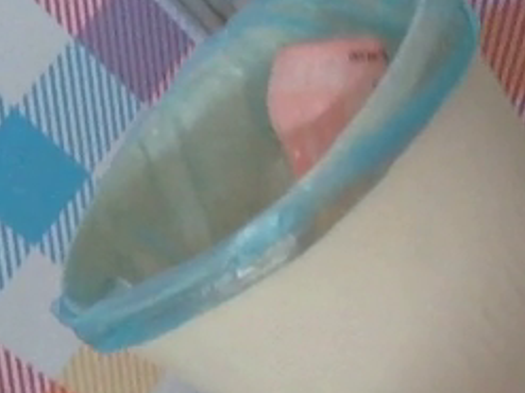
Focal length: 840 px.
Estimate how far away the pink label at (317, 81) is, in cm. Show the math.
Physical span ~ 6.0 cm
Endpoints: (277, 136), (352, 36)
Apparent span = sqrt((352 - 277)**2 + (136 - 36)**2) = 125 px
Depth = focal length * physical span / apparent span = 840 * 6.0 / 125 = 40.3 cm
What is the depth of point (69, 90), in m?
0.756
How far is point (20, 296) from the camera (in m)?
0.742
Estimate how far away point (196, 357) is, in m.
0.390
